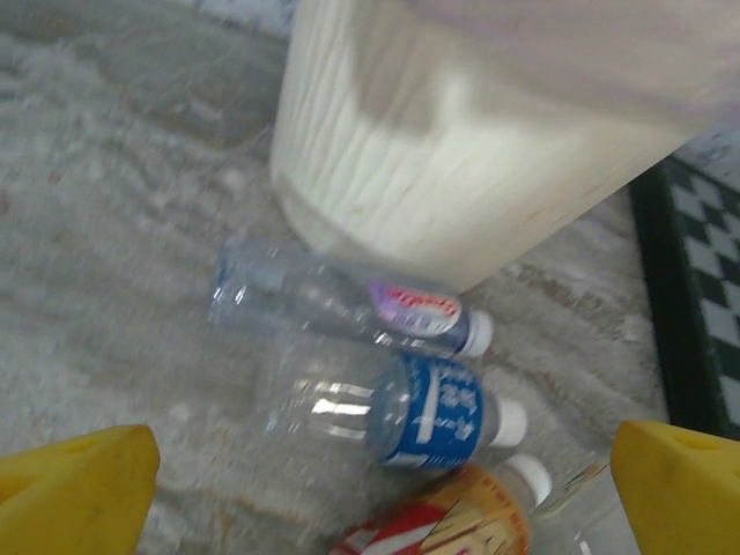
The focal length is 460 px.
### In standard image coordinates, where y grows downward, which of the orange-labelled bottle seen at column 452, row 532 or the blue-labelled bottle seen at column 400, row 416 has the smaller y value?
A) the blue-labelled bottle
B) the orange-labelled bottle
A)

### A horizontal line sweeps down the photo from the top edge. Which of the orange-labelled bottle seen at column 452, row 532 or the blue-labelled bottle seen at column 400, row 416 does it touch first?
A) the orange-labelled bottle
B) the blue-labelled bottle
B)

